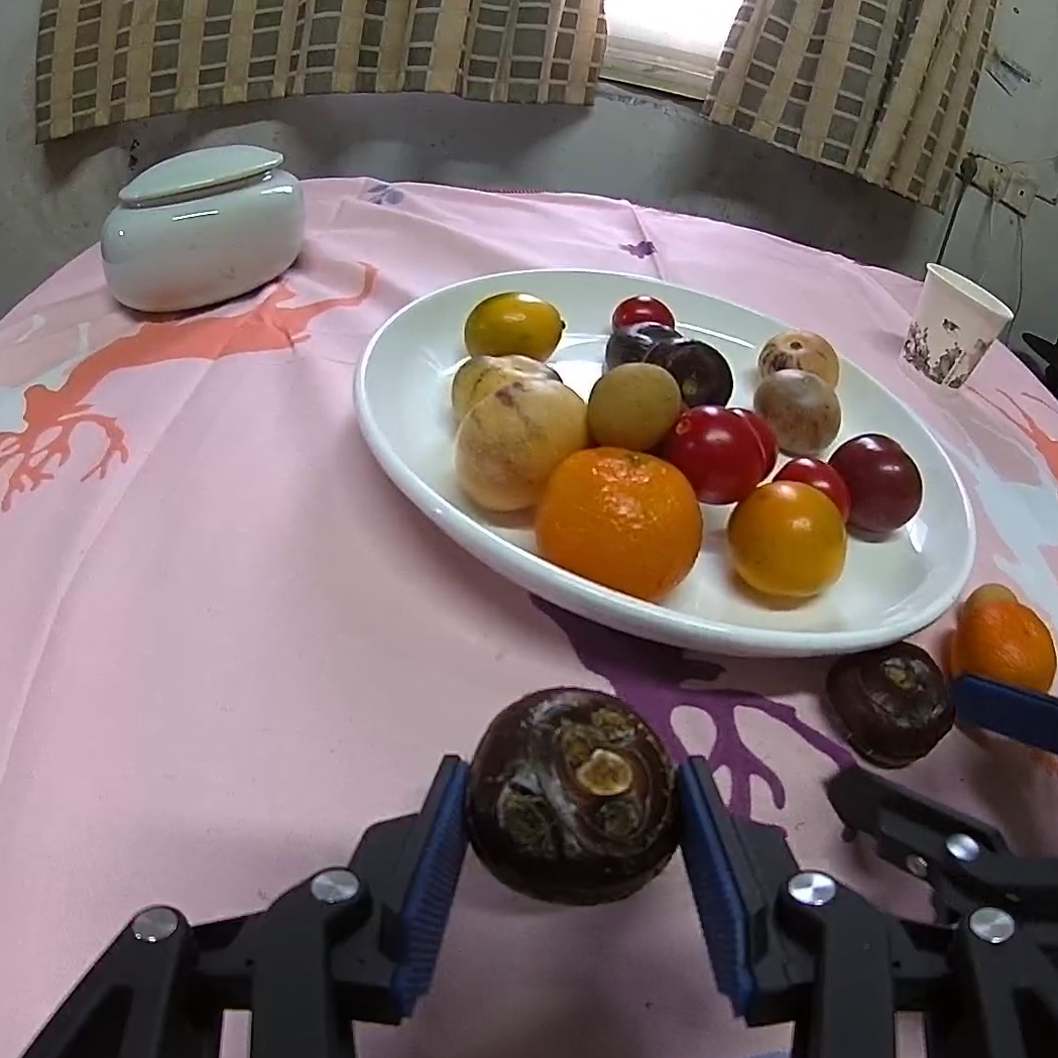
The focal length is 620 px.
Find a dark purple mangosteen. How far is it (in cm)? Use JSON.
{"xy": [572, 794], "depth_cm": 10.4}
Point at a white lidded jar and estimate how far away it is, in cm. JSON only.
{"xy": [202, 230], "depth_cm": 25.2}
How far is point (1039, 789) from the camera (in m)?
0.176
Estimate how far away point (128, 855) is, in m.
0.115
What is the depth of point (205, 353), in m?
0.254
